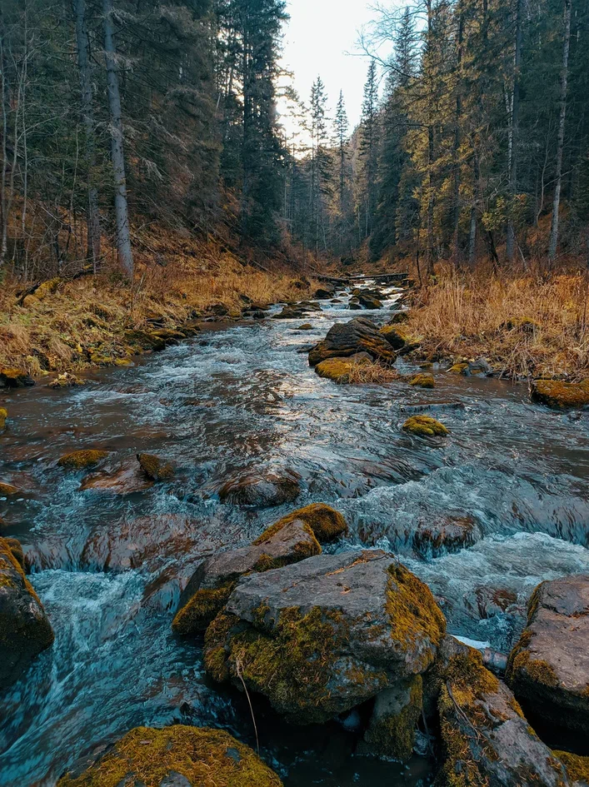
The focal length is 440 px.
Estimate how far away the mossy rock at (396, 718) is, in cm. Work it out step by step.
Edge pixels: (416, 675), (396, 759)
Real size ~ 39.3 cm
Size in pixels = sqrt((416 - 396)**2 + (759 - 675)**2) = 86 px
Distance = focal length * real size / size in pixels = 440 * 39.3 / 86 = 201.1 cm
